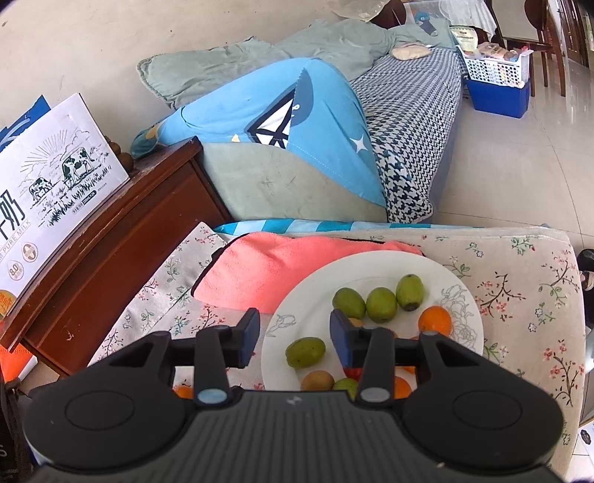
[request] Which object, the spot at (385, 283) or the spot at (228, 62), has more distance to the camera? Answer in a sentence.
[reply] The spot at (228, 62) is more distant.
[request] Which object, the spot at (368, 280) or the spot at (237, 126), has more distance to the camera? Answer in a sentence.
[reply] The spot at (237, 126) is more distant.
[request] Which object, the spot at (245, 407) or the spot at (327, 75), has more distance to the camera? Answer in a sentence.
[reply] The spot at (327, 75) is more distant.
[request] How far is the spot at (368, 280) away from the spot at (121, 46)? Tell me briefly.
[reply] Somewhere around 37.6 inches.
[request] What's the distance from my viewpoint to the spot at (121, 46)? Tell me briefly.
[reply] 22.1 inches from the camera.
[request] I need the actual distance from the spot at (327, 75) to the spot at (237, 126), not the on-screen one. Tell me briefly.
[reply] Roughly 6.4 inches.
